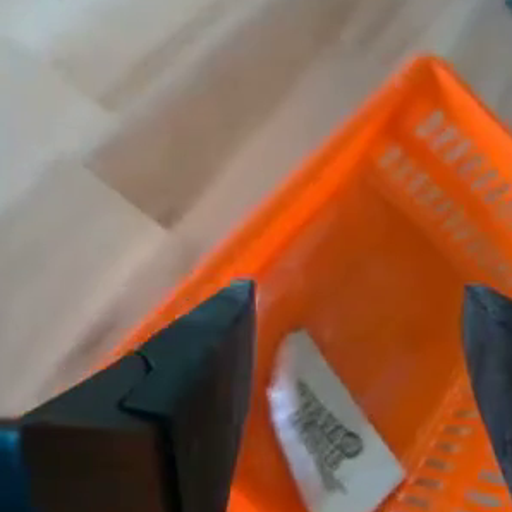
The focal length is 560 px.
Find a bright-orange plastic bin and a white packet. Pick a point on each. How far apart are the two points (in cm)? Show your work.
Bright-orange plastic bin: at (425, 210), depth ≈ 22.8 cm
White packet: at (344, 468), depth ≈ 18.4 cm
Offset across the image ≈ 9.3 cm
Depth offset = 22.8 - 18.4 = 4.4 cm
Total distance = √(offset across the image² + depth offset²) = √(9.3² + 4.4²) = 10.3 cm
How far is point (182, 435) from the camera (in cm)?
6.6
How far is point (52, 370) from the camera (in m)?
0.167
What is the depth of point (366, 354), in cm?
20.7
